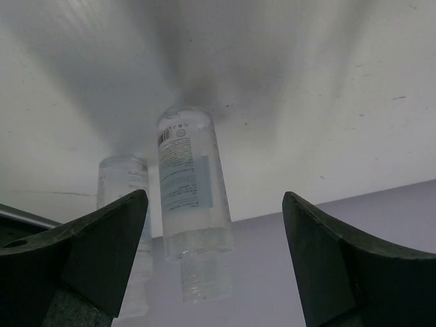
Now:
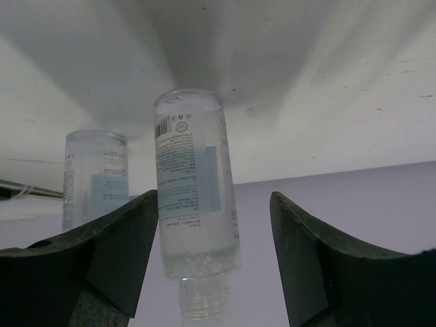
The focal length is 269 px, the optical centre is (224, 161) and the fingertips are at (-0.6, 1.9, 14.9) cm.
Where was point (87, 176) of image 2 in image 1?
[115, 192]
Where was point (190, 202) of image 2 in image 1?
[189, 188]
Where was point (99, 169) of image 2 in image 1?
[125, 185]
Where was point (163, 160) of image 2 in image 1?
[165, 159]
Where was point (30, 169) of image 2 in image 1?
[69, 203]
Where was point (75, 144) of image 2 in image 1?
[106, 169]
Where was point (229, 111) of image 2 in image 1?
[227, 127]
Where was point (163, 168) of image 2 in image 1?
[165, 166]
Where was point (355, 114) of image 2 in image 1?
[342, 122]
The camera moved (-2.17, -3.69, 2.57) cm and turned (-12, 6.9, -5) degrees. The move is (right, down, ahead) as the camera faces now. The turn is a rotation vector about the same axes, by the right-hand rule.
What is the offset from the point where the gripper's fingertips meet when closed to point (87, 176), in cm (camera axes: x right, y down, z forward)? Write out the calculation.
In image 1: (115, 192)
Lens distortion: small
Without the rotation = (115, 192) rotated by (12, -6.9, 5) degrees = (75, 124)
Parallax in y = 124 − 176 = -52 px
Pixels from centre = 124 − 161 = -37 px
Depth = (focal length × move down − pixels from centre × move ahead) ÷ parallax = (269 × (-3.69) − (-37) × 2.57) ÷ (-52) = (-992.61 − (-95.09)) ÷ (-52) = -897.52 ÷ (-52) = 17.3 cm
Right of the camera = (x − centre x) × depth ÷ focal length = (87 − 224) × 17.3 ÷ 269 = -8.8 cm
Down from the camera = (y − centre y) × depth ÷ focal length = (176 − 161) × 17.3 ÷ 269 = 1.0 cm
From the fingertips = (right, down, depth) − fingertips = (-8.8, 1.0, 17.3) − (-0.6, 1.9, 14.9) = (-8.2, -0.9, 2.4) cm
If I closed now, would that point be between the fingertips? no
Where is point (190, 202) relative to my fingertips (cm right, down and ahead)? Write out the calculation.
In image 1: (189, 188)
Lens distortion: small
Without the rotation = (189, 188) rotated by (12, -6.9, 5) degrees = (155, 127)
Parallax in y = 127 − 202 = -75 px
Pixels from centre = 127 − 161 = -34 px
Depth = (focal length × move down − pixels from centre × move ahead) ÷ parallax = (269 × (-3.69) − (-34) × 2.57) ÷ (-75) = (-992.61 − (-87.38)) ÷ (-75) = -905.23 ÷ (-75) = 12.1 cm
Right of the camera = (x − centre x) × depth ÷ focal length = (190 − 224) × 12.1 ÷ 269 = -1.5 cm
Down from the camera = (y − centre y) × depth ÷ focal length = (202 − 161) × 12.1 ÷ 269 = 1.8 cm
From the fingertips = (right, down, depth) − fingertips = (-1.5, 1.8, 12.1) − (-0.6, 1.9, 14.9) = (-0.9, -0.1, -2.8) cm
If I closed now, would that point be between the fingertips? no
